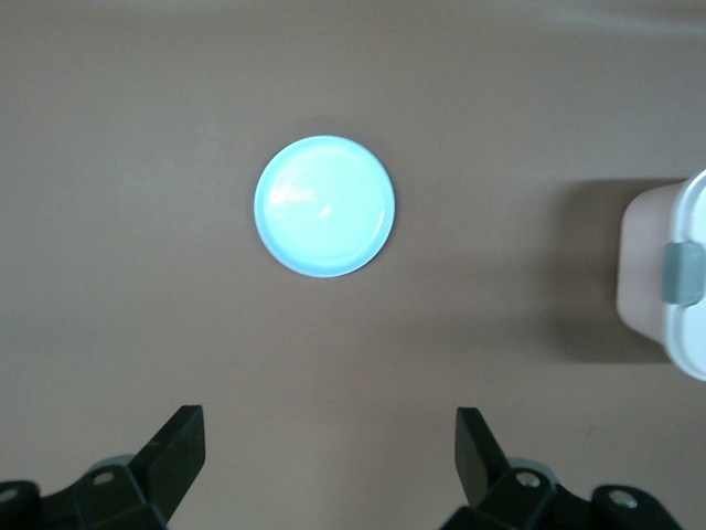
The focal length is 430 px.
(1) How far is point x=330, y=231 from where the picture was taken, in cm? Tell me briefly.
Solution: The camera is 58.2 cm from point x=330, y=231.
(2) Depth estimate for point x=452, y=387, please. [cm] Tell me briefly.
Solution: 61.1 cm from the camera.
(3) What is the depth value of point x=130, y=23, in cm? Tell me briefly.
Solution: I'd estimate 56.0 cm.
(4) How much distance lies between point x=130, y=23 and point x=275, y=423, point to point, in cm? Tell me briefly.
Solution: 58.0 cm
